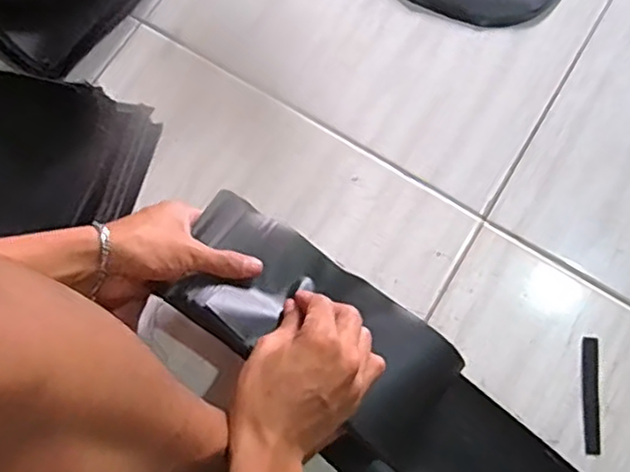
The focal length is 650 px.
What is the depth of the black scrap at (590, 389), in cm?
57.4
